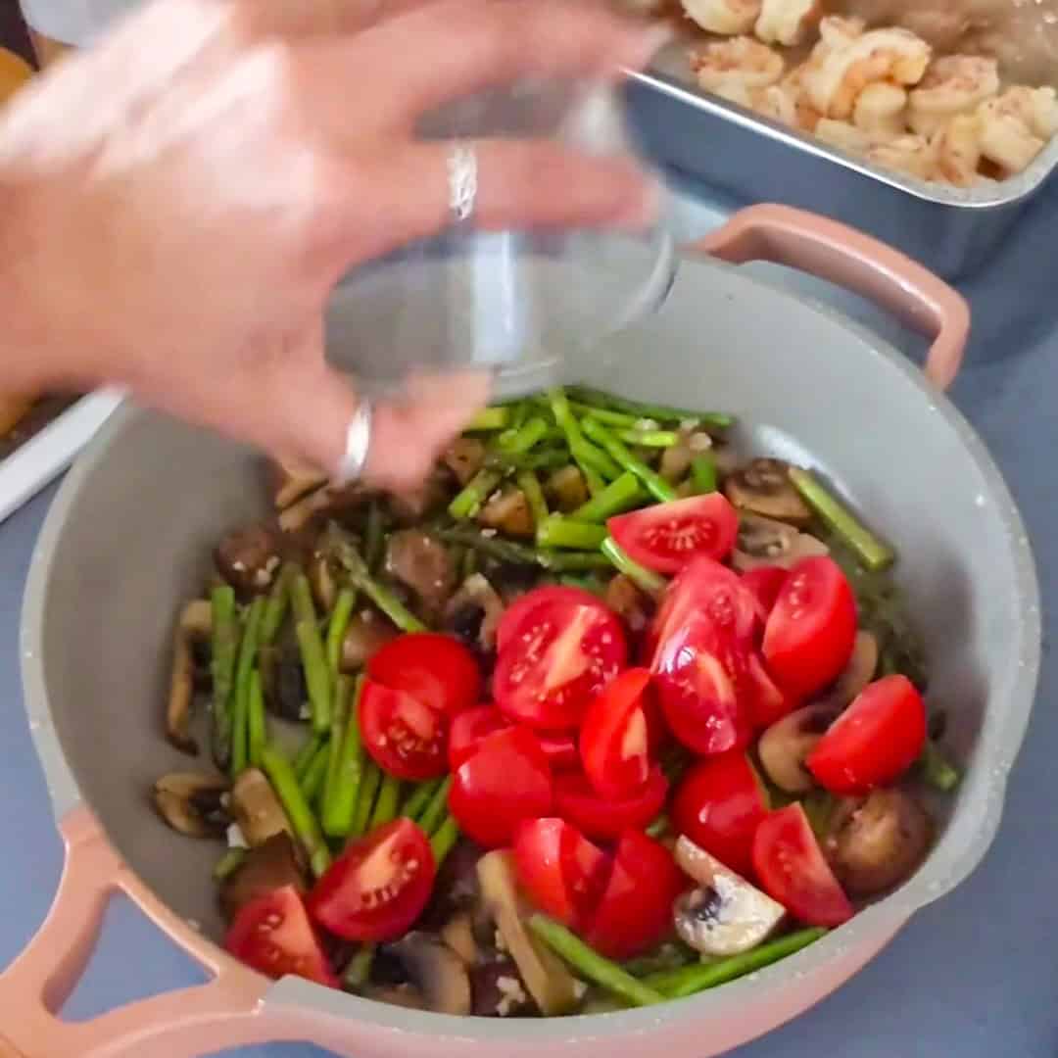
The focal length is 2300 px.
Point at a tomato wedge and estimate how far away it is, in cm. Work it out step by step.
Location: (810, 627)
Edges: (795, 698), (824, 555)
Span in the image = √((824 - 795)² + (698 - 555)²) = 146 px
Physical span ≈ 3.9 cm
Depth = focal length × physical span / span in the image = 2300 × 3.9 / 146 = 61.4 cm
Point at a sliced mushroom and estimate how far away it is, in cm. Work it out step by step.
Location: (519, 938)
Edges: (484, 856), (562, 1013)
Span in the image = √((562 - 484)² + (1013 - 856)²) = 175 px
Physical span ≈ 4.5 cm
Depth = focal length × physical span / span in the image = 2300 × 4.5 / 175 = 59.1 cm
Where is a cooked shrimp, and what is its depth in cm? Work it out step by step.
Location: (864, 68)
Edges: (808, 94), (924, 41)
Span in the image = √((924 - 808)² + (94 - 41)²) = 128 px
Physical span ≈ 4.1 cm
Depth = focal length × physical span / span in the image = 2300 × 4.1 / 128 = 73.7 cm
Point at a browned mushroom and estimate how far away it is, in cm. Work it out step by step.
Location: (185, 673)
Edges: (176, 748), (195, 599)
Span in the image = √((195 - 176)² + (748 - 599)²) = 150 px
Physical span ≈ 4.2 cm
Depth = focal length × physical span / span in the image = 2300 × 4.2 / 150 = 64.4 cm
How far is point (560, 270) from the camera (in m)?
0.570
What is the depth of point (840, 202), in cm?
69.3
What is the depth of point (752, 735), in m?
0.627
